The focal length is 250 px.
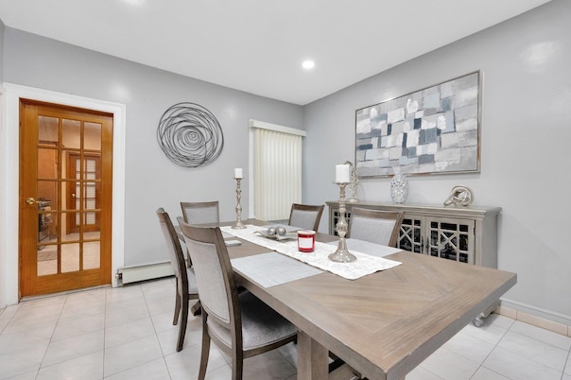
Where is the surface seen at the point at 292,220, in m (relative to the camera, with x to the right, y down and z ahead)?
(0.08, 0.35, 2.82)

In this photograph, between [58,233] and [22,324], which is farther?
[58,233]

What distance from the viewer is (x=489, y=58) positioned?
2291mm

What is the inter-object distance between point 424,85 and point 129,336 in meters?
3.59

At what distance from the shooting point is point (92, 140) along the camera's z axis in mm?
2835

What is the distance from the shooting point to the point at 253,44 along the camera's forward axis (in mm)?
2600

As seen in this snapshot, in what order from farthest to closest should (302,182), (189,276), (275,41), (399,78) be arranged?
(302,182)
(399,78)
(275,41)
(189,276)

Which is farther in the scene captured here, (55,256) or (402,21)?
(55,256)

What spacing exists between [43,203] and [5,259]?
57 centimetres

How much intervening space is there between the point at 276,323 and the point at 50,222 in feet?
9.02

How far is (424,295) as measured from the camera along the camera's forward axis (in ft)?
3.09

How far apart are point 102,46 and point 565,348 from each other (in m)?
4.74

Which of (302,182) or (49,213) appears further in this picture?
(302,182)

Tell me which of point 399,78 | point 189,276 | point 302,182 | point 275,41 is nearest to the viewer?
point 189,276

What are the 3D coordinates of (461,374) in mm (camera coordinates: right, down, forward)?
(1079, 1131, 1522)

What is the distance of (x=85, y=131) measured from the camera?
2.80 m

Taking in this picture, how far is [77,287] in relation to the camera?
108 inches

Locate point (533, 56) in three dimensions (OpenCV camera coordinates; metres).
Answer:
(2.02, -1.09, 2.06)

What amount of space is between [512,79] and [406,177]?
1.21m

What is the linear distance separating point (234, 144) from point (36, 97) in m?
2.08

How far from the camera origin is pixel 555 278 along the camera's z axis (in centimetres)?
195

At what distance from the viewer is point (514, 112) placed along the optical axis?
2146mm

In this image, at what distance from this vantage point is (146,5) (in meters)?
2.06
